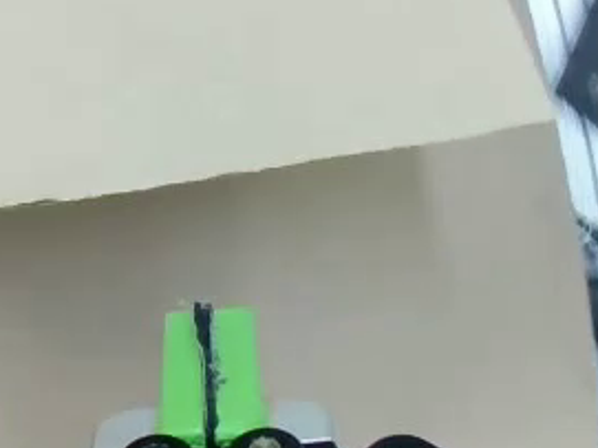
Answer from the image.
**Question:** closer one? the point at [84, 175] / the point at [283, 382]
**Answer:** the point at [84, 175]

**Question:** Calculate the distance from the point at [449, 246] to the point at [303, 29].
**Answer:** 7.2 inches

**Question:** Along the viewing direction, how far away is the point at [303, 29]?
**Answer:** 10.3 inches

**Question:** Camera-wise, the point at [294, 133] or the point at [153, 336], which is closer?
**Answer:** the point at [294, 133]

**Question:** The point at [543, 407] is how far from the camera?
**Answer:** 16.5 inches

